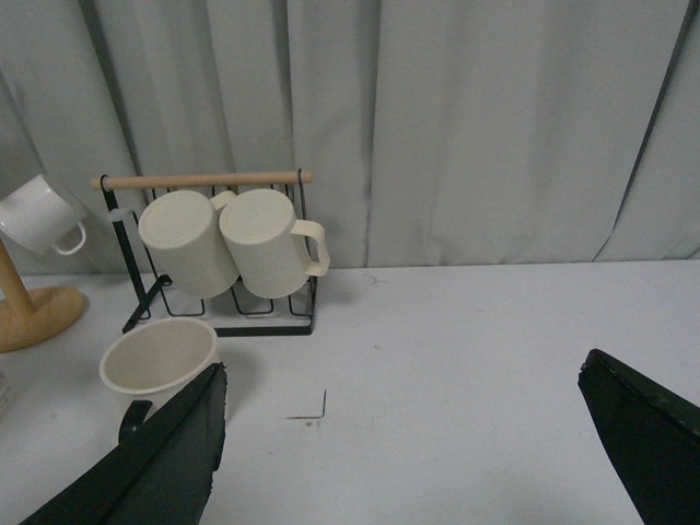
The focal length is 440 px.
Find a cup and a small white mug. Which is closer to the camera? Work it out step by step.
Cup: at (264, 232), depth ≈ 41.8 cm
Small white mug: at (37, 218), depth ≈ 47.9 cm
Comparison: 41.8 < 47.9
Answer: cup
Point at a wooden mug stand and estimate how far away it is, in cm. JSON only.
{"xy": [37, 314], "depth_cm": 54.8}
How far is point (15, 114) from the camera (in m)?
0.503
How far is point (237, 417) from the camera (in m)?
0.415
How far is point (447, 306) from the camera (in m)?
0.555
